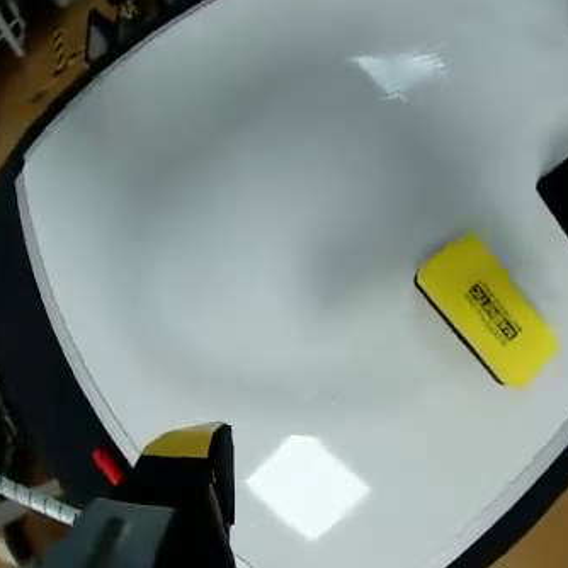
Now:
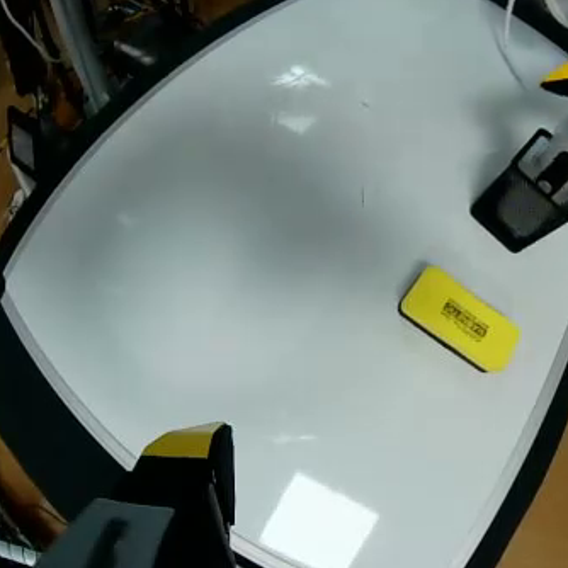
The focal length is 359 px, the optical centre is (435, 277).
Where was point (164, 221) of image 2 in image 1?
[185, 126]
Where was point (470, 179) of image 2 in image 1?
[544, 150]
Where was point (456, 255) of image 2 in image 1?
[506, 233]
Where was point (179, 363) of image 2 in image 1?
[156, 278]
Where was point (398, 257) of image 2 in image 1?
[435, 217]
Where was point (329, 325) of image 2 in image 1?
[328, 276]
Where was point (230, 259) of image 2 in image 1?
[240, 177]
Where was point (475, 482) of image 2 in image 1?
[451, 508]
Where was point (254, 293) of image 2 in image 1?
[254, 219]
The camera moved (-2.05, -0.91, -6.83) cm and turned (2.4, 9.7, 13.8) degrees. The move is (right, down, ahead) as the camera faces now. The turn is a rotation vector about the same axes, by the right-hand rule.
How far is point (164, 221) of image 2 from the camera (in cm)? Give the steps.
In image 1: (185, 126)
Lens distortion: too large to triangulate
Estimated depth ≈ 26.6 cm
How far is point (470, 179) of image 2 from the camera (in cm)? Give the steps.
In image 1: (544, 150)
Lens distortion: too large to triangulate
Estimated depth ≈ 39.4 cm
